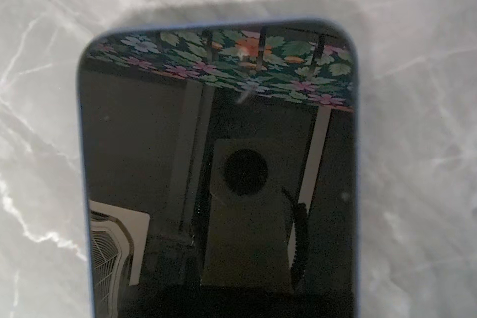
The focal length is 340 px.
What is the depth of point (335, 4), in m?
0.097
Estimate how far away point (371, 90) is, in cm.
9.8
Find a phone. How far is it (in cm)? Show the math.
Position in the image: (217, 112)
Edge pixels: (91, 269), (354, 265)
Apparent size = √((354 − 91)² + (269 − 265)²) = 263 px
Actual size ≈ 7.2 cm
Depth = focal length × actual size / apparent size = 340 × 7.2 / 263 = 9.3 cm
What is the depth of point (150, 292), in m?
0.091
